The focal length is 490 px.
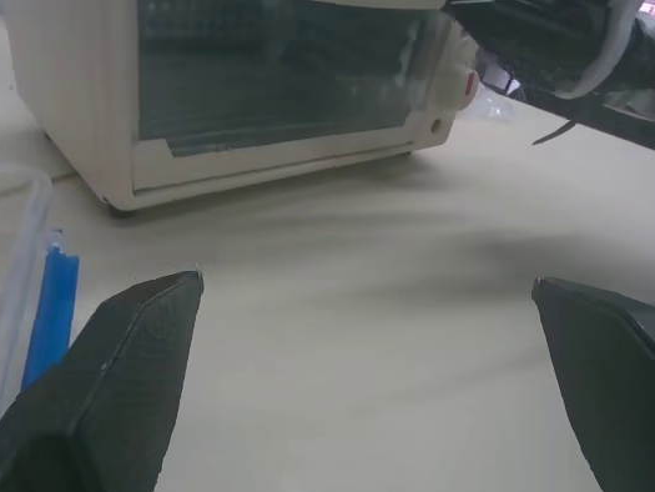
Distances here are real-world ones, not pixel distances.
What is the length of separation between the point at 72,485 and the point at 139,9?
8.67 inches

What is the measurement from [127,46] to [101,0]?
21 millimetres

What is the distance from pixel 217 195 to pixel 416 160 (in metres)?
0.191

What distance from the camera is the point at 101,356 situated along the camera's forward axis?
6.5 cm

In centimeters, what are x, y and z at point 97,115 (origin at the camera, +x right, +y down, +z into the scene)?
(-11.7, -6.7, 25.4)

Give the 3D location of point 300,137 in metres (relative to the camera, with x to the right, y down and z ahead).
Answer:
(-0.018, -0.072, 0.333)

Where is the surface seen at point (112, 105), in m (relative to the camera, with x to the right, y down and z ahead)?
(-0.104, -0.068, 0.242)

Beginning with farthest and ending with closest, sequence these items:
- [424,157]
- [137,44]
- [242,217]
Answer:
[424,157] → [242,217] → [137,44]

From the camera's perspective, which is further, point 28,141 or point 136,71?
point 28,141

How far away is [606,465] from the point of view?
7.4cm

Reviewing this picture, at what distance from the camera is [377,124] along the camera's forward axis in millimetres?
374

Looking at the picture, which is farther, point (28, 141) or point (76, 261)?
point (28, 141)

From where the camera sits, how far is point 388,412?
0.716 feet

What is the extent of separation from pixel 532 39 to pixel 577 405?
0.248 meters

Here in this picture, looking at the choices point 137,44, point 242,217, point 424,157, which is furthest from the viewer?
point 424,157

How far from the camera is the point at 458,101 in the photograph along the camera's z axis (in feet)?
1.348

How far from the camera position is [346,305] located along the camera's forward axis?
27.1 centimetres

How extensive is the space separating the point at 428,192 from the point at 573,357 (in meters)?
0.323

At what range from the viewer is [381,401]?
0.223 metres

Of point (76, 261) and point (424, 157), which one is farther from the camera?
point (424, 157)

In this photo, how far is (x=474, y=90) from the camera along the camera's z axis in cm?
41.4

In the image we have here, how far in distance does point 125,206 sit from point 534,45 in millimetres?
246

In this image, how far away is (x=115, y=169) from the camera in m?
0.260
